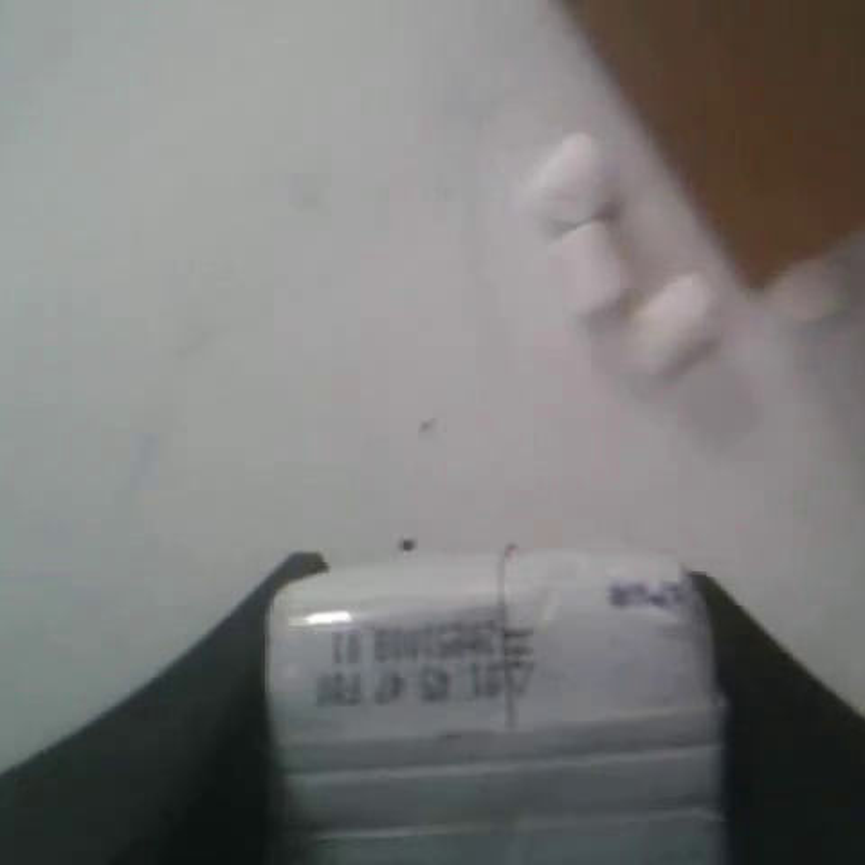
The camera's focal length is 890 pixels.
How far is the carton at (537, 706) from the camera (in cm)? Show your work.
True size ≈ 4.1 cm
Edges: (267, 706), (723, 706)
Size in pixels = 723 − 267 = 456 px
Distance = focal length × true size / size in pixels = 890 × 4.1 / 456 = 8.0 cm
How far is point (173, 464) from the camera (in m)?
0.322
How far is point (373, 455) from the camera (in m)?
0.326
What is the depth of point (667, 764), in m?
0.079
